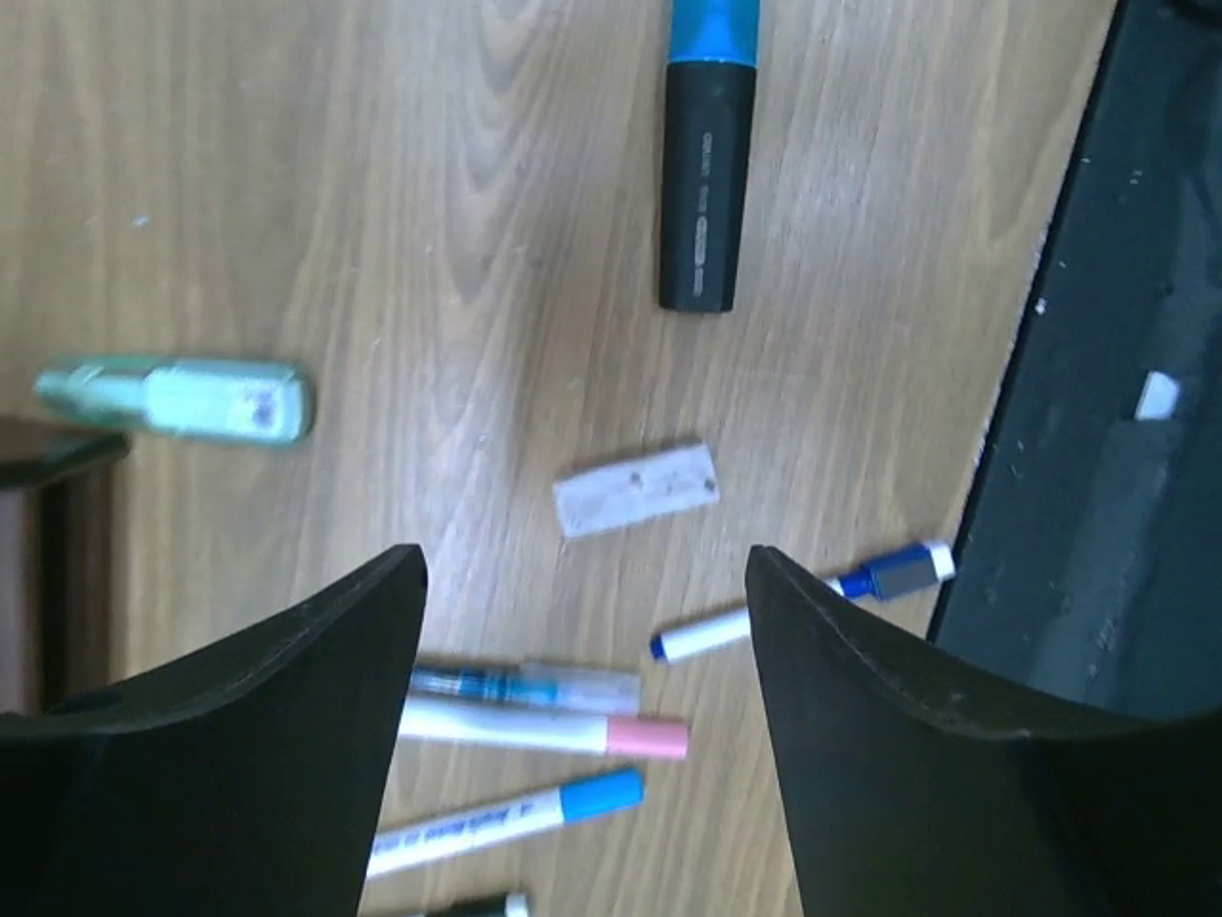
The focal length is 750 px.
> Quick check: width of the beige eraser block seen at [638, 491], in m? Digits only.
0.021
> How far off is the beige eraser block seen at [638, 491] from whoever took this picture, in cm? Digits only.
25.0
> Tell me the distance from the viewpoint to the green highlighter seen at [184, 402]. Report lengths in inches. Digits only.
9.3
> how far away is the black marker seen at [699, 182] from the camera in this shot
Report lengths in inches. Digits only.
9.0
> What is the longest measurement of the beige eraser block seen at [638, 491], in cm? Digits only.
5.5
